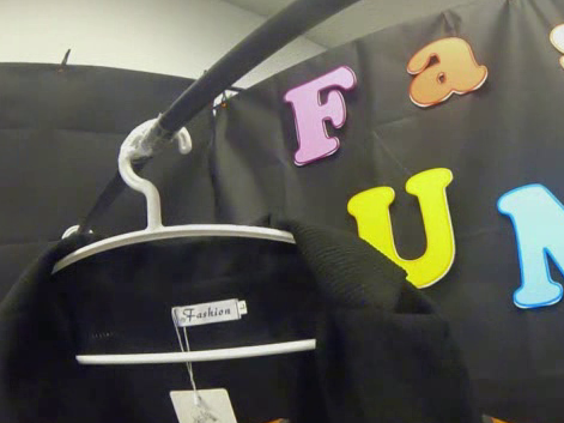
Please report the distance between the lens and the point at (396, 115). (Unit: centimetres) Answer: 102 cm
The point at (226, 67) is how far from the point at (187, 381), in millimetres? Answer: 244 mm
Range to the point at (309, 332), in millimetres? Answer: 243 mm
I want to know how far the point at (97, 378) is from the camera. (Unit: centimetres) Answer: 27 cm
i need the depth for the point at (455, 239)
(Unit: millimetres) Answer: 815 mm
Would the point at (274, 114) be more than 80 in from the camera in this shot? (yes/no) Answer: no
